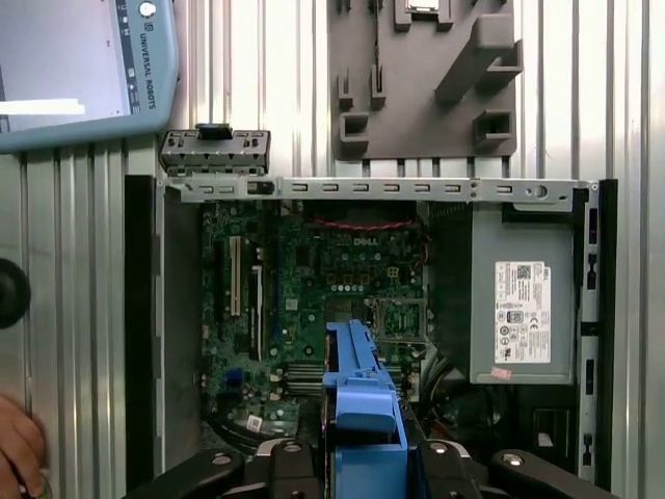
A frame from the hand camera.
Query: How far away does the grey power supply at [520, 303] sit from the point where this was shot?
A. 310 mm B. 180 mm C. 534 mm D. 918 mm
Result: A
Query: So how far away from us is the disk at [364, 400] in this picture?
A. 253 mm B. 125 mm C. 178 mm
Result: B
Query: If you stretched a string from the disk at [364, 400] straight to pixel [484, 403], how long would it be?
A. 93 mm B. 190 mm C. 386 mm D. 46 mm
Result: C
